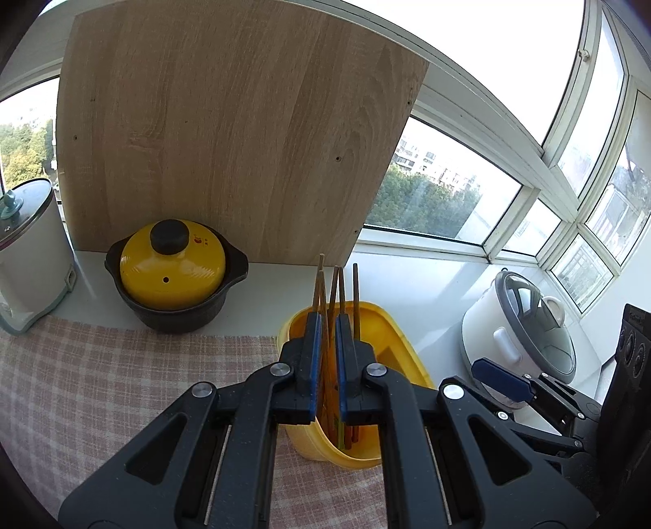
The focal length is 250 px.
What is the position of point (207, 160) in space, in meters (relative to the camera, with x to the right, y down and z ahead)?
(-0.161, -0.131, 0.295)

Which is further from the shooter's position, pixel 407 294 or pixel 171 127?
pixel 407 294

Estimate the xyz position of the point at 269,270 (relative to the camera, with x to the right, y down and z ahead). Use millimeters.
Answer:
(-99, 22, 428)

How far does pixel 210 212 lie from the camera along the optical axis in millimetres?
345

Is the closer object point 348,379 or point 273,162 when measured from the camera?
point 348,379

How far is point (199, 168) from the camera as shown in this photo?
11.71 inches

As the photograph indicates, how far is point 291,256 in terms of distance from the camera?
1.469 feet

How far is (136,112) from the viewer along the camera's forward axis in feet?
0.700

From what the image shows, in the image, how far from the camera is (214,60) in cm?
21.0

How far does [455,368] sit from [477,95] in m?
0.514

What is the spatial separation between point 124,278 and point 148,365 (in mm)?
109

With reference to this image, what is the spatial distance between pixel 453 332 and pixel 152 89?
0.658 m

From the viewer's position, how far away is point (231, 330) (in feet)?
1.040

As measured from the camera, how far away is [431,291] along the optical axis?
540 millimetres

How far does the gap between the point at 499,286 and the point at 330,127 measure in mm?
382

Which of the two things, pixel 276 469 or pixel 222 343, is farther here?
pixel 222 343

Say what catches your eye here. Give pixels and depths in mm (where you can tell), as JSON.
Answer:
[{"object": "yellow-lidded pot", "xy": [175, 272], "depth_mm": 241}, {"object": "checked cloth", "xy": [101, 374]}]

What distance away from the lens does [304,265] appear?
0.468m
